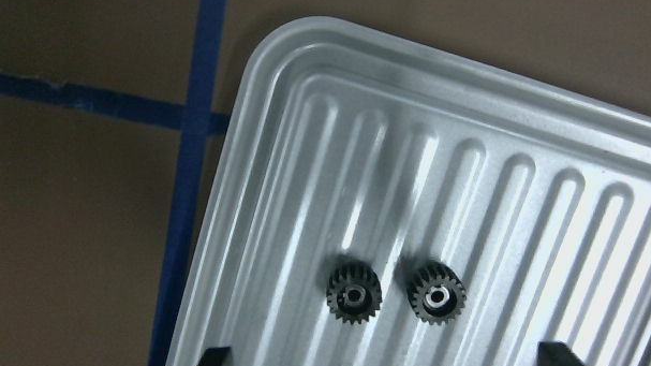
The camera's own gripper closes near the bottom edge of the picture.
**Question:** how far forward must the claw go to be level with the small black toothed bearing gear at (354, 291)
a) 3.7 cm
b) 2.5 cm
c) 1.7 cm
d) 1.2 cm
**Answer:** a

